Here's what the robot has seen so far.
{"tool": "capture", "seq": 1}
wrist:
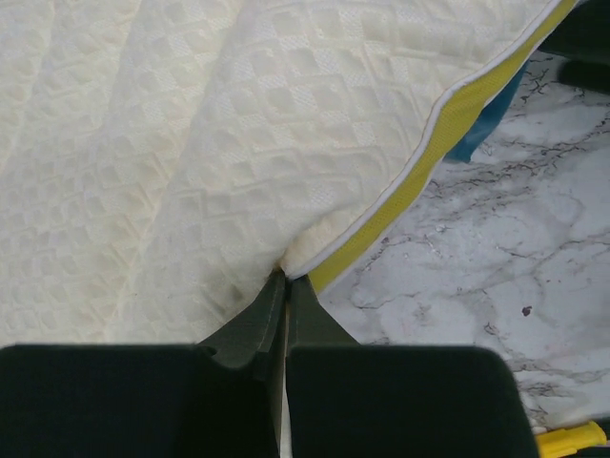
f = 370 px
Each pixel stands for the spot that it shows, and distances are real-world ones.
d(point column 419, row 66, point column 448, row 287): 22.2cm
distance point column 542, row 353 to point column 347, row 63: 31.5cm
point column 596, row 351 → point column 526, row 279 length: 9.5cm
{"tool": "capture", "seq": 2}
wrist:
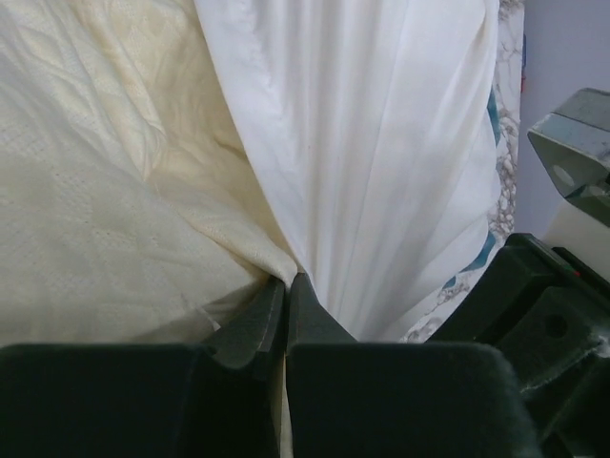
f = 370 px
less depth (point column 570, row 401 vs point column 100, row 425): point column 100, row 425
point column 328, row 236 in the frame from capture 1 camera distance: 13.5cm
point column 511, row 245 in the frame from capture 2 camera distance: 15.0cm
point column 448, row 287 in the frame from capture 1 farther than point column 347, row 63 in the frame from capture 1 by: 17.8cm
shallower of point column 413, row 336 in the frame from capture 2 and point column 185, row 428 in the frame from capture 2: point column 185, row 428 in the frame from capture 2
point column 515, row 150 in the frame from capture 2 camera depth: 65.8cm
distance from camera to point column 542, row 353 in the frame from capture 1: 32.3cm
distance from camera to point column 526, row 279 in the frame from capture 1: 30.7cm
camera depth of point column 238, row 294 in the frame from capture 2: 12.6cm
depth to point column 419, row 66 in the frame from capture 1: 13.4cm
